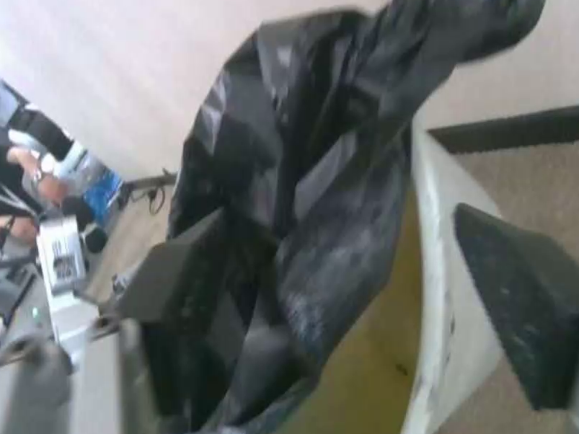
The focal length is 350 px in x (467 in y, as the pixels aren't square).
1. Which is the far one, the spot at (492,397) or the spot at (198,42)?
the spot at (198,42)
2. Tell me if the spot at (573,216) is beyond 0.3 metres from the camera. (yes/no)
yes
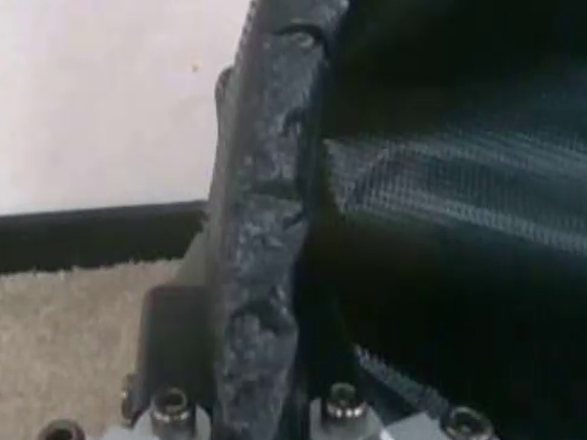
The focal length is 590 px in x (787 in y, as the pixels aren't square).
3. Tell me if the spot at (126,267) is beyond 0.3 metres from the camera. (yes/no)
yes
